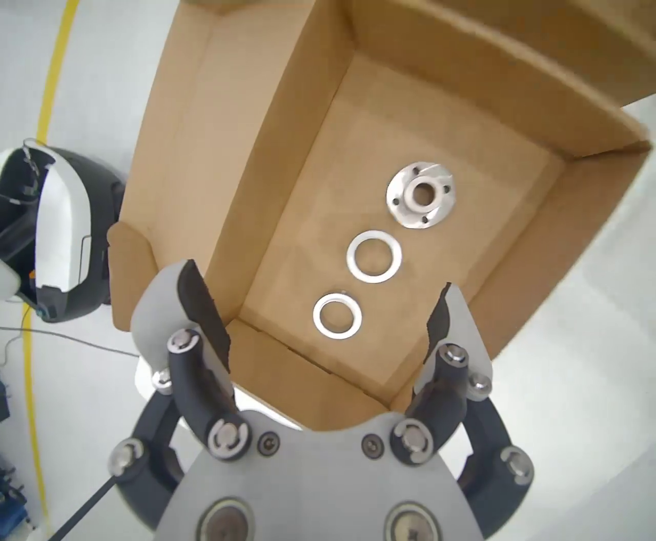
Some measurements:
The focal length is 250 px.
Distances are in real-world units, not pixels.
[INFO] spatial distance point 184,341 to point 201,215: 185 mm
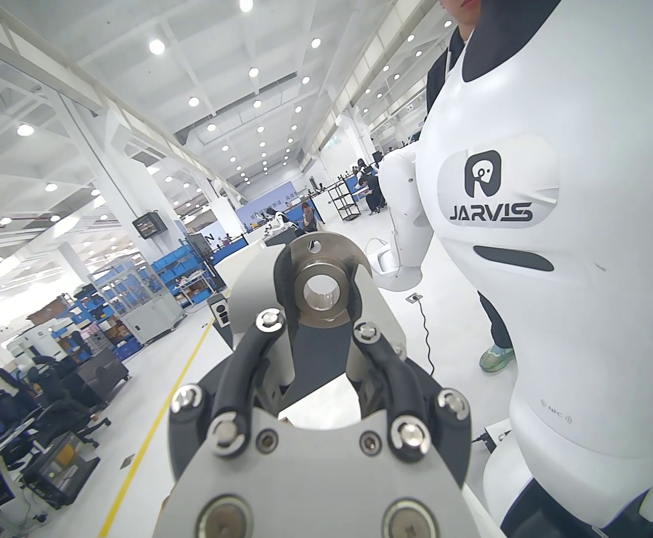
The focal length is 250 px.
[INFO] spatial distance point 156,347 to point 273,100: 7097 mm
